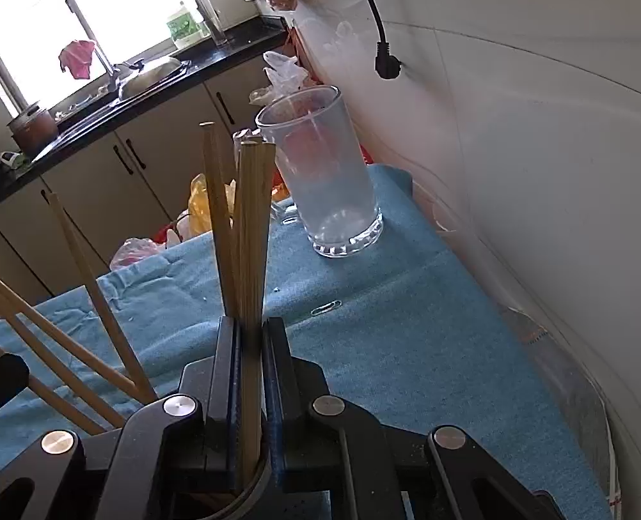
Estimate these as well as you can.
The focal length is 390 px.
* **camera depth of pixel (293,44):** 1108 millimetres.
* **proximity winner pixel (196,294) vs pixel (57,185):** Pixel (196,294).
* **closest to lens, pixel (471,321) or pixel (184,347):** Pixel (471,321).
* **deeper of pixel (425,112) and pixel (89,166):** Pixel (89,166).
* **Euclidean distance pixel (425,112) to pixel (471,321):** 349 millimetres.
